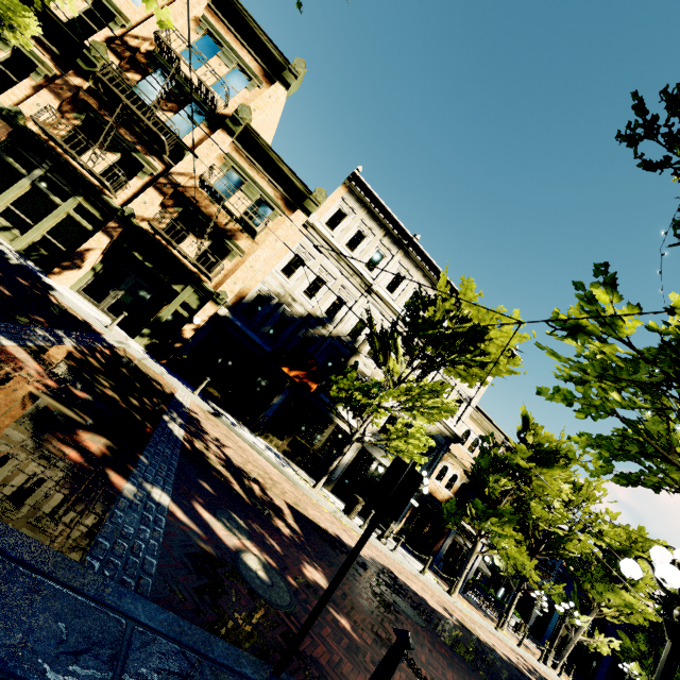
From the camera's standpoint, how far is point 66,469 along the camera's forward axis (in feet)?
11.4

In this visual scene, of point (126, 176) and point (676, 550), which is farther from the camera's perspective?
point (126, 176)

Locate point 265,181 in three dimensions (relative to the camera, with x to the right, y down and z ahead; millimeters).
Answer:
(-3769, -7993, 17109)

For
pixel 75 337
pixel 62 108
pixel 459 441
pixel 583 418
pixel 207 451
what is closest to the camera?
pixel 583 418

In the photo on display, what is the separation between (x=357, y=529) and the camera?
1386 cm

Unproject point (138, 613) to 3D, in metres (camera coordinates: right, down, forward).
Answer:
(-1.38, 1.87, 2.33)

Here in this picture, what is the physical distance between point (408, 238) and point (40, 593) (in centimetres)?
2050

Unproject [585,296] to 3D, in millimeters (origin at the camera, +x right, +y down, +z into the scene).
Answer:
(3388, -593, 4684)

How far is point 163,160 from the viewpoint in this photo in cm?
1539

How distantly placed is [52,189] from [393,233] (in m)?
16.2

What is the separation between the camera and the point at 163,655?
7.21 feet

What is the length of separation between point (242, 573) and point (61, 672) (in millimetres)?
2768

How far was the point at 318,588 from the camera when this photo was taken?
5547 mm

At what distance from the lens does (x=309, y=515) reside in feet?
32.9

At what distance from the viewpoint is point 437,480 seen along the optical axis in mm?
21203

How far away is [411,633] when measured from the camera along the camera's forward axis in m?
6.99

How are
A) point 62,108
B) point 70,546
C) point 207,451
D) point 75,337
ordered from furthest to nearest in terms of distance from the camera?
point 62,108 → point 75,337 → point 207,451 → point 70,546

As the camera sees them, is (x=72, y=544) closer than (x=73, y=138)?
Yes

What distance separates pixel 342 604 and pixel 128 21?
73.6 feet

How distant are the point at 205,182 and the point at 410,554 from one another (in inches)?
907

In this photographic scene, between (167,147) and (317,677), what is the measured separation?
17.9m

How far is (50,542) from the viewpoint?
8.32ft

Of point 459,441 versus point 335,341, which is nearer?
point 335,341
